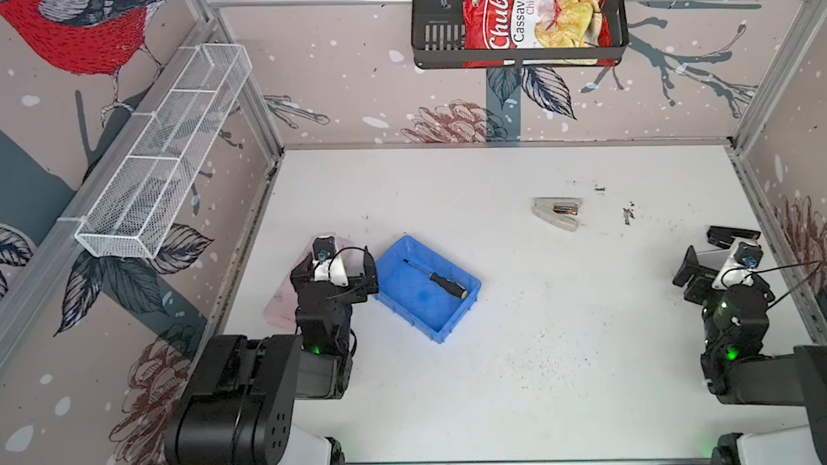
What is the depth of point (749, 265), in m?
0.743
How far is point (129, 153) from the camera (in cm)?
72.7
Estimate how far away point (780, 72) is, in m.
1.088
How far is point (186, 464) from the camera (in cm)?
43.9
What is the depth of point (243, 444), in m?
0.438
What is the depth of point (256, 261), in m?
1.039
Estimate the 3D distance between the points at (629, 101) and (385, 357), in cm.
80.4
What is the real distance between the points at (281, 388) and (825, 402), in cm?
51.8
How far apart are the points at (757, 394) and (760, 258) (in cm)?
21.9
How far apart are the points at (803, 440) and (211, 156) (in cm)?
89.9
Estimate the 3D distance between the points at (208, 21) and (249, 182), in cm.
38.6
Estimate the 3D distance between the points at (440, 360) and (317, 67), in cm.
68.5
